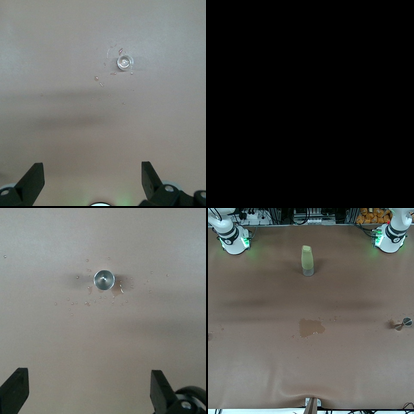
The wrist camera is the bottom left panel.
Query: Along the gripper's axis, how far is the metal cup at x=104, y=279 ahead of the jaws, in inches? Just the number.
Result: 13.7
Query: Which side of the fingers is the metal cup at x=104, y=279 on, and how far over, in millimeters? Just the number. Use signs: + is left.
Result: -13
